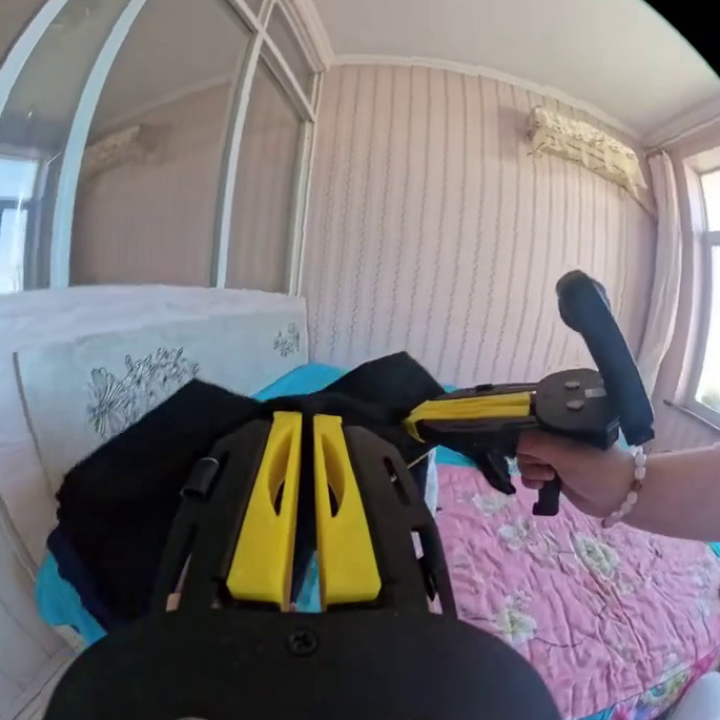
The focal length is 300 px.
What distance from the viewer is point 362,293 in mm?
2263

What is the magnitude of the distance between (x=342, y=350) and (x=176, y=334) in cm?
160.2

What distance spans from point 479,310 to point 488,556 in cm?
192.5

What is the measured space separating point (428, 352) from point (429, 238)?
0.871 m

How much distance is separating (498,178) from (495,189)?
10.8 cm

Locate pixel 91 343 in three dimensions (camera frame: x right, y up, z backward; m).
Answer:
(-0.601, 0.067, -0.498)

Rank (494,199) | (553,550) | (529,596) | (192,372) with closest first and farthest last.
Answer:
(529,596) < (553,550) < (192,372) < (494,199)

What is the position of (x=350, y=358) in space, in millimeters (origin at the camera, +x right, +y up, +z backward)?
(-72, 9, -2362)

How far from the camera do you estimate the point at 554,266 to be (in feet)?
6.923

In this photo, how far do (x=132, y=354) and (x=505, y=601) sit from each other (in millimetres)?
1101

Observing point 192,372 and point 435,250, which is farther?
point 435,250

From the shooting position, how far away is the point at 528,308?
2195mm

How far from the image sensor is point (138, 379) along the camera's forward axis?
2.146ft

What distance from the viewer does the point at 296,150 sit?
181.4 cm

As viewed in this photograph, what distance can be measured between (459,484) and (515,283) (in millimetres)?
1808

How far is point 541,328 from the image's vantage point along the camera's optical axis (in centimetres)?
221.4

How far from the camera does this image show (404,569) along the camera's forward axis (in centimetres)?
6.0

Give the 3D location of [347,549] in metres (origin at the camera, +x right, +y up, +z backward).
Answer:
(-0.002, -0.046, -0.063)

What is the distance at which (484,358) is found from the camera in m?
2.307

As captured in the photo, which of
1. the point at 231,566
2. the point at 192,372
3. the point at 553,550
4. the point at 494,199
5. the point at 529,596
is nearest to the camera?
the point at 231,566

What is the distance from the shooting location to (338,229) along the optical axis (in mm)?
2152

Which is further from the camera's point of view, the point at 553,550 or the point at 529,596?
the point at 553,550
